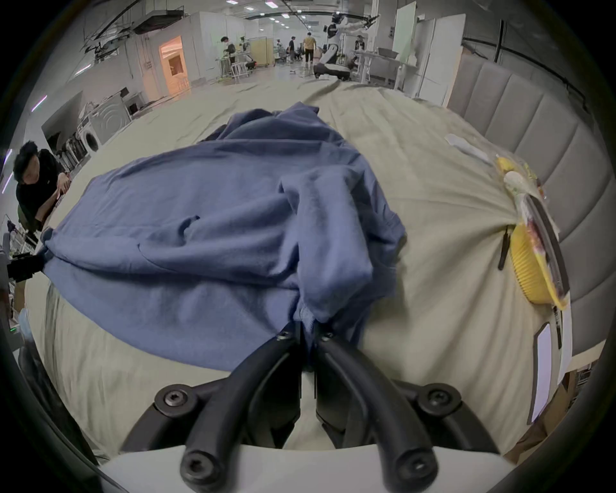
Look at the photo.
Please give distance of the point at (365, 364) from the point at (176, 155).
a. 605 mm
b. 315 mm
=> b
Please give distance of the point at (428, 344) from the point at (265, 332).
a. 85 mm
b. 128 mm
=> b
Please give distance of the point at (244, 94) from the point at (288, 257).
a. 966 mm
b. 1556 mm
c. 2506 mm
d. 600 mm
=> d
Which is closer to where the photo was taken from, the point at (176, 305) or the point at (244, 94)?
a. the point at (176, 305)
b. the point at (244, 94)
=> a
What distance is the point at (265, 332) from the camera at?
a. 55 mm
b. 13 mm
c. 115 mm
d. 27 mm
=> c
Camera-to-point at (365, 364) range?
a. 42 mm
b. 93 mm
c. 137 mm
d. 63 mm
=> d
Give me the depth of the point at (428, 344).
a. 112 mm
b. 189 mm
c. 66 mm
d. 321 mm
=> a
